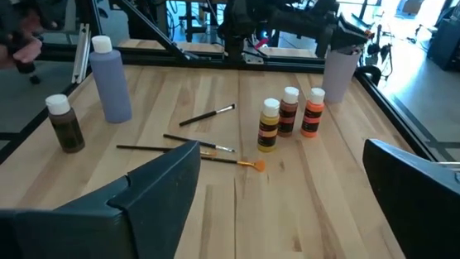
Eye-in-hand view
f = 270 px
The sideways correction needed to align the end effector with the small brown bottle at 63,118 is 322 millimeters left.
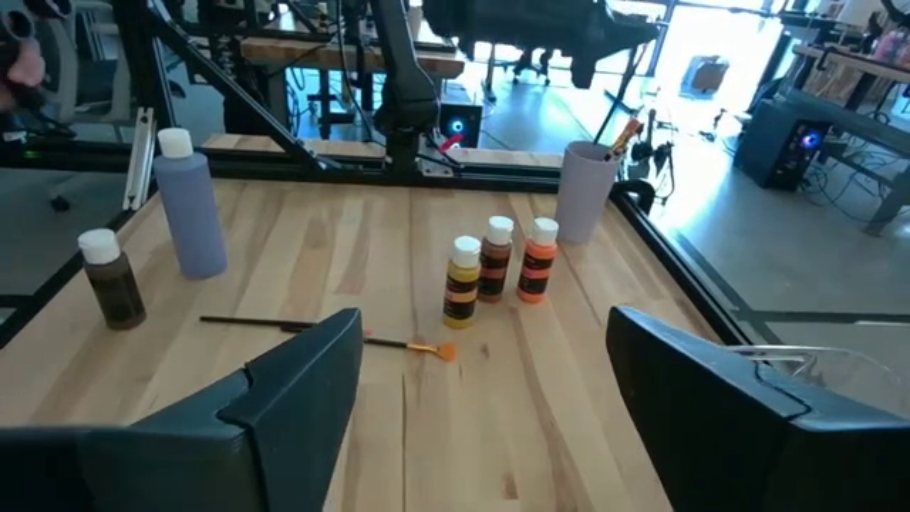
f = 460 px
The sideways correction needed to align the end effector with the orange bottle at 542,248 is 87 millimeters right.
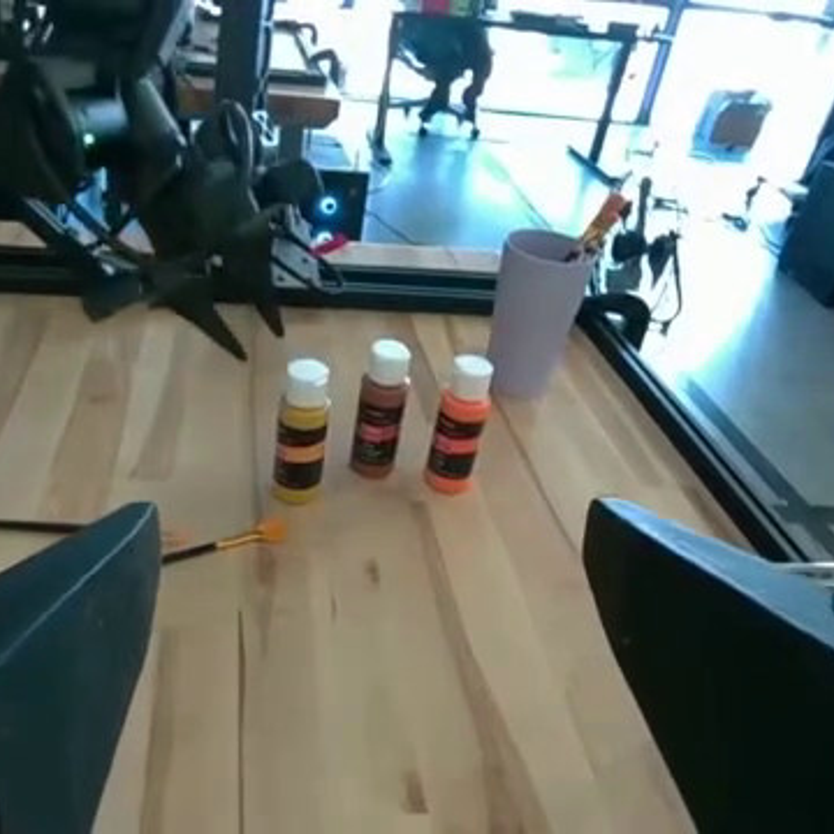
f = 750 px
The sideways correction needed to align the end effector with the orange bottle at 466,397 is 87 millimeters right.
